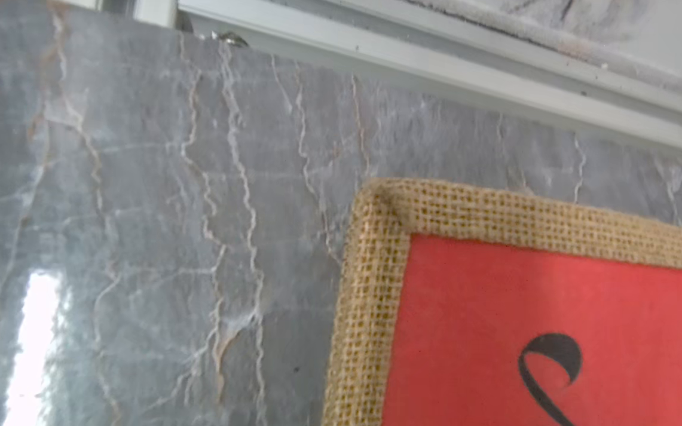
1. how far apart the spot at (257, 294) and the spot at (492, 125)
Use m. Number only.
0.090
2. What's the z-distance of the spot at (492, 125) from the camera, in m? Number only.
0.131
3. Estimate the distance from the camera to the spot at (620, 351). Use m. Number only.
0.105
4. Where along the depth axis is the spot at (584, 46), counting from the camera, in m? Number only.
0.169
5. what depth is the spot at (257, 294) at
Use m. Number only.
0.104
